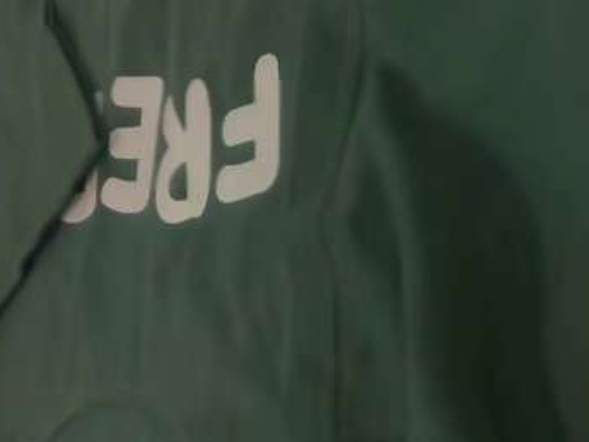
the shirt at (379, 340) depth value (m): 0.286
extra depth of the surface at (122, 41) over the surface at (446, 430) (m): 0.168
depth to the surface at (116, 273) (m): 0.417
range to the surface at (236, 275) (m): 0.348
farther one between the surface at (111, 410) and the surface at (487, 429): surface at (111, 410)
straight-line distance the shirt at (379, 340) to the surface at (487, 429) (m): 0.045
